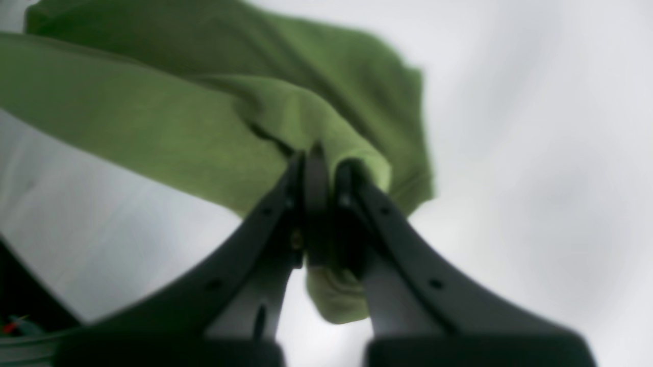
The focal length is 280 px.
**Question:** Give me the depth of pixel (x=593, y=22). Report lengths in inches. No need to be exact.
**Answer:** Depth: 11 in.

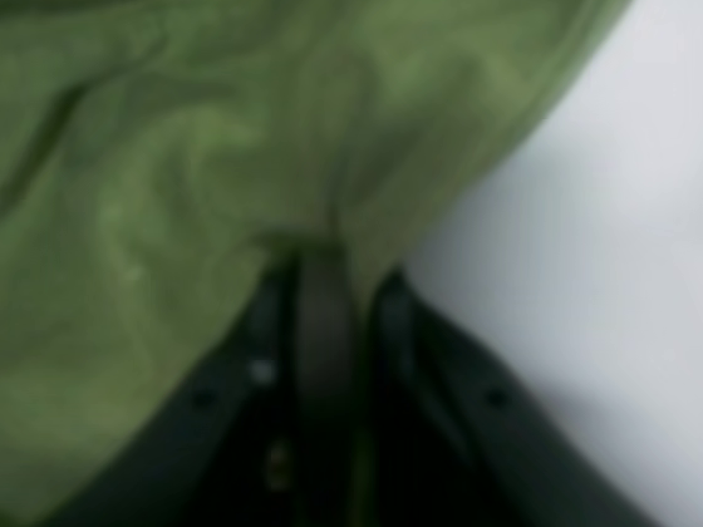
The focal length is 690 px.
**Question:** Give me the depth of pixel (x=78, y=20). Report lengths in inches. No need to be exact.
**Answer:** Depth: 6 in.

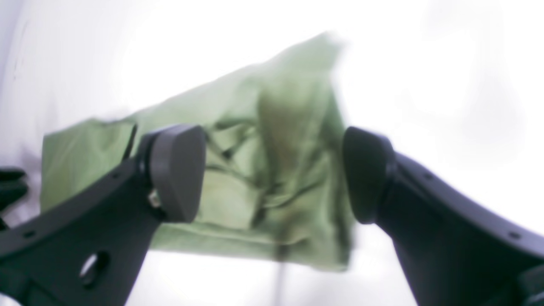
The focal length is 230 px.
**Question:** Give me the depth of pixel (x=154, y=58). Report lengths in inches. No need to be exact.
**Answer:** Depth: 12 in.

